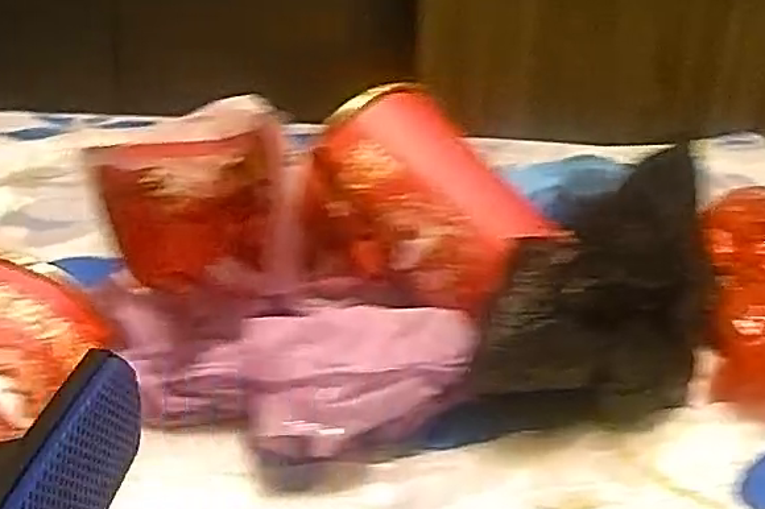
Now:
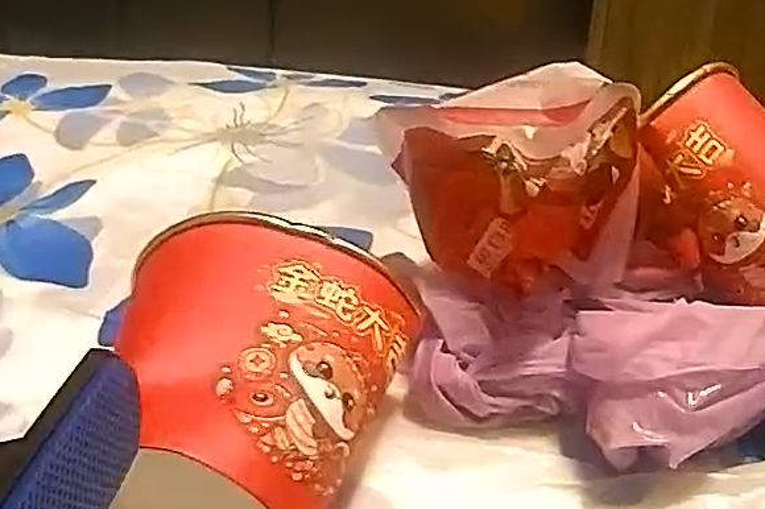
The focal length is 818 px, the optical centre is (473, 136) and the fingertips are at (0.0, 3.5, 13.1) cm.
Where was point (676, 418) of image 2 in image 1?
[317, 412]
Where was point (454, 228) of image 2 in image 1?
[136, 250]
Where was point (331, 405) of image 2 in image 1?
[9, 399]
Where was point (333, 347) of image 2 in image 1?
[17, 352]
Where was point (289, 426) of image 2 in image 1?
out of view
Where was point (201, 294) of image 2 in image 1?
out of view
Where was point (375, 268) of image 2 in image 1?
[67, 288]
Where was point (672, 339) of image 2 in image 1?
[311, 342]
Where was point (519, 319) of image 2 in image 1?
[197, 327]
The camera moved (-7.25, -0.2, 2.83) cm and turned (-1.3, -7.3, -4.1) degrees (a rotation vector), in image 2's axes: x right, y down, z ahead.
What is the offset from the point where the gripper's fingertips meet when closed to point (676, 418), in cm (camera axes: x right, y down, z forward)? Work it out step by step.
Same point in image 1: (317, 412)
Lens distortion: too large to triangulate
Estimated depth ≈ 19.4 cm
Right of the camera ≈ 5.2 cm
Down from the camera ≈ 7.2 cm
From the fingertips = (right, down, depth) - fingertips = (5.2, 7.2, 19.4) - (0.0, 3.5, 13.1) = (5.2, 3.7, 6.3) cm
Is that point where the fingertips would close? no
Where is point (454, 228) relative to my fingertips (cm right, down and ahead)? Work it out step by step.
Same point in image 1: (136, 250)
Lens distortion: too large to triangulate
Estimated depth ≈ 22.4 cm
Right of the camera = (x - centre x) × depth / focal length = (454 - 473) × 22.4 / 818 = -0.5 cm
Down from the camera = (y - centre y) × depth / focal length = (228 - 136) × 22.4 / 818 = 2.5 cm
From the fingertips = (right, down, depth) - fingertips = (-0.5, 2.5, 22.4) - (0.0, 3.5, 13.1) = (-0.5, -1.0, 9.3) cm
Is that point where the fingertips would close? no
